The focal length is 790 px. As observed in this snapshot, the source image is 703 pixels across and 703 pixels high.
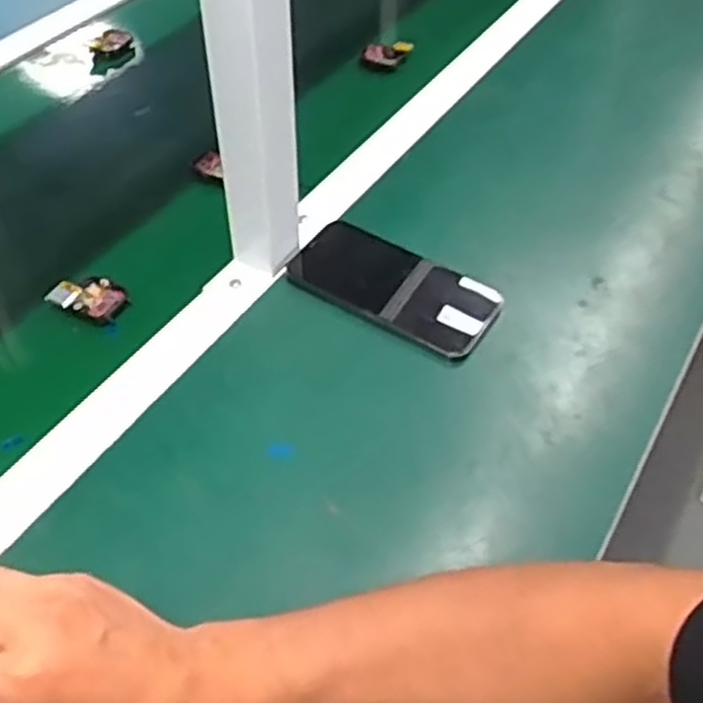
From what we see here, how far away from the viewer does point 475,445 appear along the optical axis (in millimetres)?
520

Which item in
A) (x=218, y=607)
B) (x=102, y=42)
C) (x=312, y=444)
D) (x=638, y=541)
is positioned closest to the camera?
(x=218, y=607)

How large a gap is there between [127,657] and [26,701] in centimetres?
4.6

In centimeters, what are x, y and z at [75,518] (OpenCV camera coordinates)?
(-16.9, 10.3, 48.4)

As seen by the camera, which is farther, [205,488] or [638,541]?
[638,541]

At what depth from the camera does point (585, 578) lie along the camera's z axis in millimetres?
385

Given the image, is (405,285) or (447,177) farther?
(447,177)

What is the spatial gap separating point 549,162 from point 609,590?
0.461 m

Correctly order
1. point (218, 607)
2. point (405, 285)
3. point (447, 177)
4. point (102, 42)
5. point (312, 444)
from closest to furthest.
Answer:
point (218, 607), point (312, 444), point (405, 285), point (447, 177), point (102, 42)

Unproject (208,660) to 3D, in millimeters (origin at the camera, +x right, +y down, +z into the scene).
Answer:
(-67, 144, 370)

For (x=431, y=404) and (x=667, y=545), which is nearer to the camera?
(x=431, y=404)

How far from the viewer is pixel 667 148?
0.723 meters

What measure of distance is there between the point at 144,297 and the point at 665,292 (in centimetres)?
39.4

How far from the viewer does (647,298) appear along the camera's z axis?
1.954 feet

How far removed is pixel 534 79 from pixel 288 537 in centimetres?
53.0

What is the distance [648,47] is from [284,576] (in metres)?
0.794

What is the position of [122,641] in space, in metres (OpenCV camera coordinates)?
(-0.102, 0.130, 0.355)

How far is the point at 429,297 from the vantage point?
578 mm

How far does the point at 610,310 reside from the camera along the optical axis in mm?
594

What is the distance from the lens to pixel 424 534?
476 millimetres

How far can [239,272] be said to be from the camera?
0.612 m

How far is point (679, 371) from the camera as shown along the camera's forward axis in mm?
557

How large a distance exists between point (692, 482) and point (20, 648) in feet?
3.582
